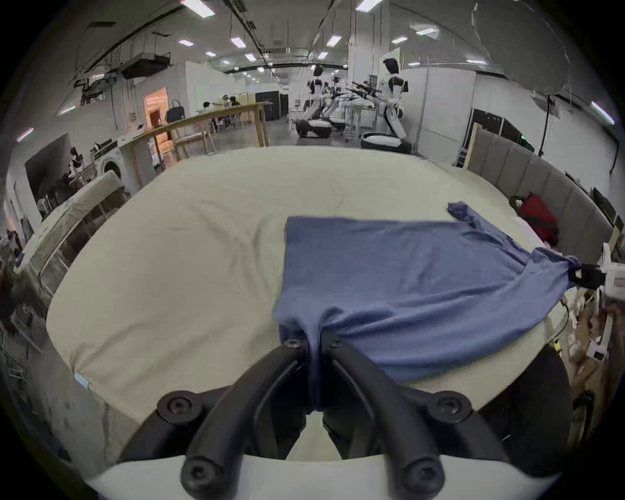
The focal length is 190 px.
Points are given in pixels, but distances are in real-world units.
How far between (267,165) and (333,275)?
611 millimetres

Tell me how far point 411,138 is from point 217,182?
12.222ft

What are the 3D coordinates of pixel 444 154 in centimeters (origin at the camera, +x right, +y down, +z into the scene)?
(212.1, -154.2, 221.7)

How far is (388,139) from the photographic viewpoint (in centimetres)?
210.6

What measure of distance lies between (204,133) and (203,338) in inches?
122.35

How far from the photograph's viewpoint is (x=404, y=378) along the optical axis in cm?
14.0

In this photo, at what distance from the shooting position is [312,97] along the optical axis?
2.803 m

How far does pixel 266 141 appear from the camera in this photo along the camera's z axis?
6.656ft

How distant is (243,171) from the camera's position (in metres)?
0.629

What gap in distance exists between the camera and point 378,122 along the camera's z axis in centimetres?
358.6

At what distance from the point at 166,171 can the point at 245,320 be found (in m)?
1.069

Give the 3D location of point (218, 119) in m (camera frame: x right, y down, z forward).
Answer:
(-3.253, -4.499, 4.782)

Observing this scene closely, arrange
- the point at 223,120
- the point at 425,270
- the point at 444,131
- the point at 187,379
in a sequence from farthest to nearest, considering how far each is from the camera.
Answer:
the point at 223,120 → the point at 444,131 → the point at 425,270 → the point at 187,379

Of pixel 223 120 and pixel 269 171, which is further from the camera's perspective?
pixel 223 120

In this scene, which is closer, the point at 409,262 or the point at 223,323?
the point at 223,323

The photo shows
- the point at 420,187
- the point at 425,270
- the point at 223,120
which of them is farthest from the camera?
the point at 223,120

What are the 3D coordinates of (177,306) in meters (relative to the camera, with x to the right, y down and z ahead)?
(-0.210, 0.086, 0.228)

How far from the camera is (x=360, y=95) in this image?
79.14 inches

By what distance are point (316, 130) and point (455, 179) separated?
3.224 m

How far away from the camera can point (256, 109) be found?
132.1cm

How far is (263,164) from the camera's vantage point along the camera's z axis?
0.681 metres

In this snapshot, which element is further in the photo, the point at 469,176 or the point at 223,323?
the point at 469,176

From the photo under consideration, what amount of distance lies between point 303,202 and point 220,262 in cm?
24.5
